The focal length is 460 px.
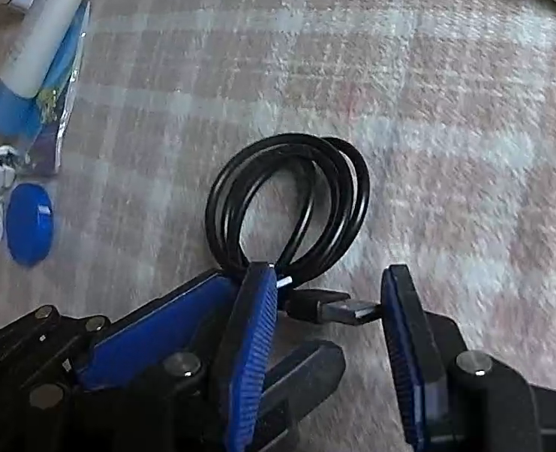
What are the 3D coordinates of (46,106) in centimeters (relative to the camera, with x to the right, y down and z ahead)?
(-14.0, -6.5, 24.3)

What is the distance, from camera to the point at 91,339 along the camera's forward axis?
4.48 inches

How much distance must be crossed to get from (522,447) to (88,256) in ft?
0.702

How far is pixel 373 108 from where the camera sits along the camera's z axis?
5.68 inches

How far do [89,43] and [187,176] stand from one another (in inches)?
4.67

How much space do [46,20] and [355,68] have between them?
0.192 metres

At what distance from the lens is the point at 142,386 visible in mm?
78

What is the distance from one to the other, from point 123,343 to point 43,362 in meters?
0.025

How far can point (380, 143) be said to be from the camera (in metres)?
0.143

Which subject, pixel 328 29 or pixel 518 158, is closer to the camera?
pixel 518 158

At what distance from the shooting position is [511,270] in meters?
0.121

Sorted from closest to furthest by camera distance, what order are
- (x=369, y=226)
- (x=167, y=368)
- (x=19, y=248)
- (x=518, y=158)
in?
1. (x=167, y=368)
2. (x=518, y=158)
3. (x=369, y=226)
4. (x=19, y=248)

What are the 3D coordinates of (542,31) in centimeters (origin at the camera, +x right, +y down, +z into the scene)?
(8.0, -5.7, 11.4)

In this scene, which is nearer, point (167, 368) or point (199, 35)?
point (167, 368)

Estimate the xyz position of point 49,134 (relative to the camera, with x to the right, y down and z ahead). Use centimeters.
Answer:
(-13.4, -4.8, 24.1)

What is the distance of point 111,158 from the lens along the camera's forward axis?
0.215 meters

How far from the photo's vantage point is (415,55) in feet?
0.447

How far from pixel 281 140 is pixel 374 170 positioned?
0.032 metres

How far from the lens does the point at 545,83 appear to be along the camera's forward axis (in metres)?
0.114

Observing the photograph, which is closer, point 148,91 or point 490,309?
point 490,309

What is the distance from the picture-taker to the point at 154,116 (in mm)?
199

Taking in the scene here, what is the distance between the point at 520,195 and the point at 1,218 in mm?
304

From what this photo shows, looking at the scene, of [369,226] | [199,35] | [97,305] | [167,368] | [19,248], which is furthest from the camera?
[19,248]
